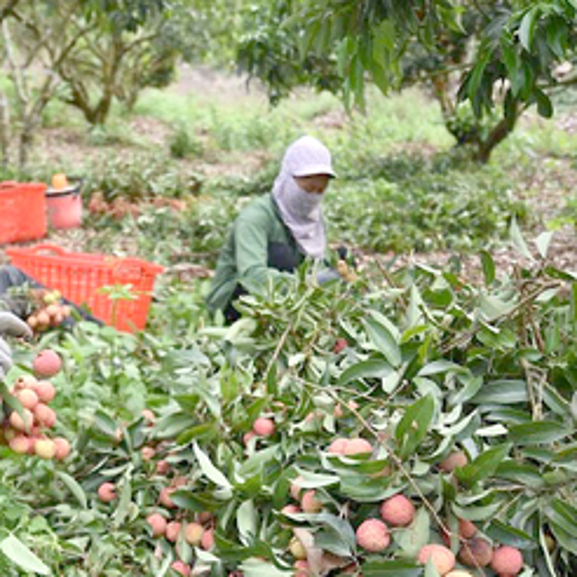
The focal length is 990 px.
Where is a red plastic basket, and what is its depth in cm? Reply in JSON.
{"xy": [94, 282], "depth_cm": 304.4}
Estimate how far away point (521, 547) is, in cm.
131.0
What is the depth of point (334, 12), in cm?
182.5
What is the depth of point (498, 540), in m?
1.30
